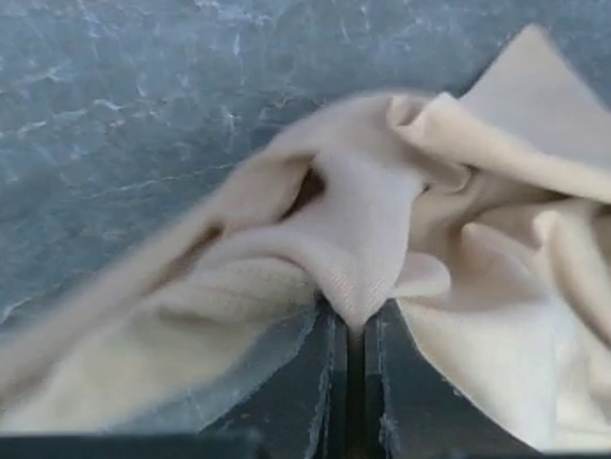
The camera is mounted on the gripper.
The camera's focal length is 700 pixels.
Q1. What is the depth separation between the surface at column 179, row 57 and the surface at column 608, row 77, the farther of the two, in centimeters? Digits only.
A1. 6.7

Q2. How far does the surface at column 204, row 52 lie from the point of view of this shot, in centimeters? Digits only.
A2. 37.2

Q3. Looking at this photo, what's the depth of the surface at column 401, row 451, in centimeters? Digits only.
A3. 7.0

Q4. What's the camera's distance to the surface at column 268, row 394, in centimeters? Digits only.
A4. 9.2

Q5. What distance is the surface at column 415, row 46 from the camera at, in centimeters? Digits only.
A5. 40.3

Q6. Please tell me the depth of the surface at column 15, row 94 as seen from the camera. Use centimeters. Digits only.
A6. 34.6

